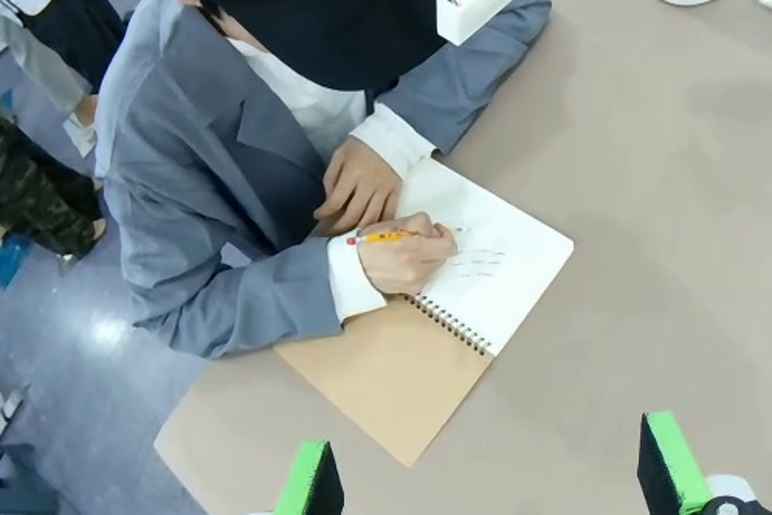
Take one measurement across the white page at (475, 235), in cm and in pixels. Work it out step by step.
Physical span ≈ 13.1 cm
Opposite edges: (431, 300), (501, 200)
Span in pixels = √((501 - 431)² + (300 - 200)²) = 122 px
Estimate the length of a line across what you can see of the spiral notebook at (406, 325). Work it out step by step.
Physical span ≈ 27.9 cm
Opposite edges: (342, 410), (503, 201)
Span in pixels = √((503 - 342)² + (410 - 201)²) = 264 px
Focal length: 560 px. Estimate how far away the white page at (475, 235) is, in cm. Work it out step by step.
Depth = focal length × physical span / span in pixels = 560 × 13.1 / 122 = 60.1 cm
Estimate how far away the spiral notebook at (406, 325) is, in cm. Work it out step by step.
Depth = focal length × physical span / span in pixels = 560 × 27.9 / 264 = 59.2 cm
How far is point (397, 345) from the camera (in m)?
0.574
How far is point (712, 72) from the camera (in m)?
0.590
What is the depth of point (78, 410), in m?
1.652
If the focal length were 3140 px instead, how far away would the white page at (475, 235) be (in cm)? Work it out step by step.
Depth = focal length × physical span / span in pixels = 3140 × 13.1 / 122 = 337.2 cm
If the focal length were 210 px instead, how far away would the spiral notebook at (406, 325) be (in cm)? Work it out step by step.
Depth = focal length × physical span / span in pixels = 210 × 27.9 / 264 = 22.2 cm
